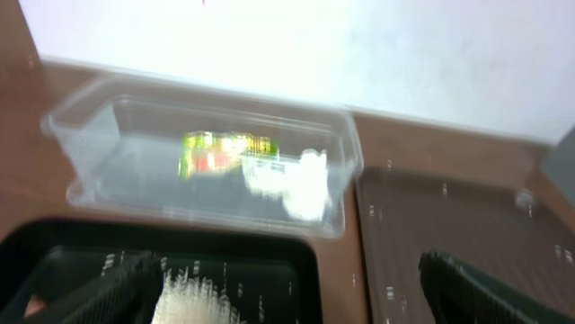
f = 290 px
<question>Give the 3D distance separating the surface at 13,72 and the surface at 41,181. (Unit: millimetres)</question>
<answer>358 millimetres</answer>
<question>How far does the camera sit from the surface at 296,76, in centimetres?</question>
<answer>About 59.0 centimetres.</answer>
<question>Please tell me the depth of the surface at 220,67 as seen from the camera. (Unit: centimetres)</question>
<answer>Approximately 59.2 centimetres.</answer>
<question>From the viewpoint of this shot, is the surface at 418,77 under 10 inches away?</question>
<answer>No</answer>
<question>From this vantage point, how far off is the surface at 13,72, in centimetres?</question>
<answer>Close to 55.4 centimetres.</answer>
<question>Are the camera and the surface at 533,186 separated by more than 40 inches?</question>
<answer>No</answer>
